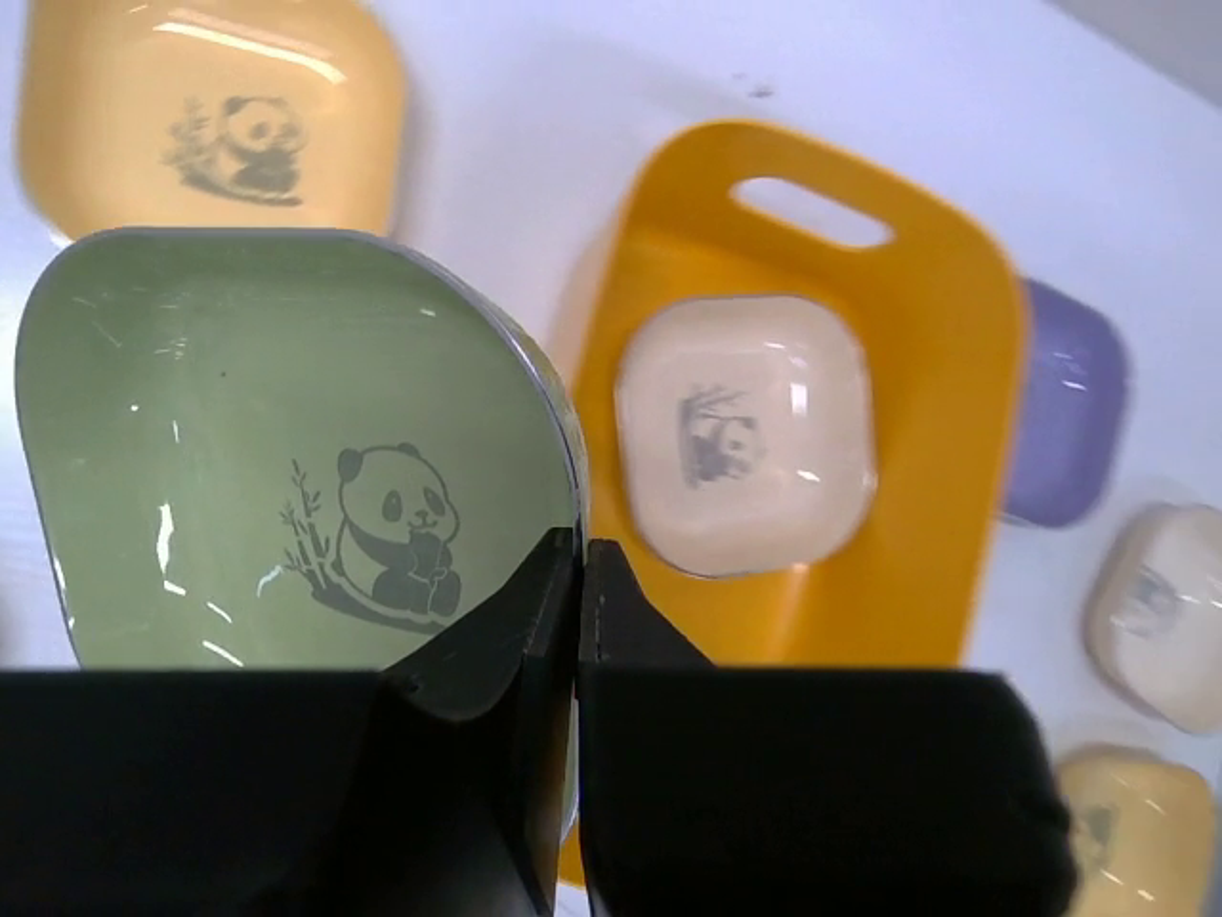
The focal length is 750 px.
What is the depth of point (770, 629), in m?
0.437
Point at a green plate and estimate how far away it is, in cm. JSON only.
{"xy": [298, 449], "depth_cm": 18.3}
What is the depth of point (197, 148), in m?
0.334
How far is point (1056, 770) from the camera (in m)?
0.518
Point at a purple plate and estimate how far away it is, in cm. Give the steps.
Location: (1075, 396)
Edges: (1059, 526), (1079, 303)
Apparent size = √((1079 - 1059)² + (526 - 303)²) = 224 px
Real size ≈ 14.4 cm
Distance from the camera = focal length · real size / apparent size = 750 · 14.4 / 224 = 48.2 cm
